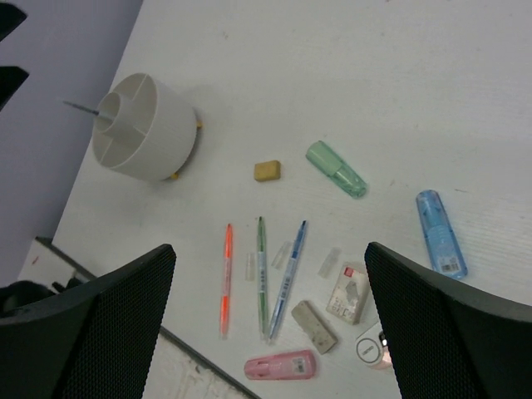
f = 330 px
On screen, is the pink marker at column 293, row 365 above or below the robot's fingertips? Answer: The pink marker at column 293, row 365 appears below the robot's fingertips in the image.
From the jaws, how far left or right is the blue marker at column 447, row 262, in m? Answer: I'd say 0.154 m right.
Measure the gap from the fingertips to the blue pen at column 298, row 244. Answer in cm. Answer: approx 22.9 cm
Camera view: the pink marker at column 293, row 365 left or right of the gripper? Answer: Right, I think.
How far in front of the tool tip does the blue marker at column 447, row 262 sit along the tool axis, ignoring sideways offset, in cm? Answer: Something like 6.1 cm.
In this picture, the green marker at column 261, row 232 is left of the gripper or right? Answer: I'd say left.
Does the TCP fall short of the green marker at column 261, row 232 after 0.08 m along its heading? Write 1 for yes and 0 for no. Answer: 1
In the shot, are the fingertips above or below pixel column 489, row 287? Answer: The fingertips appear above pixel column 489, row 287 in the shot.
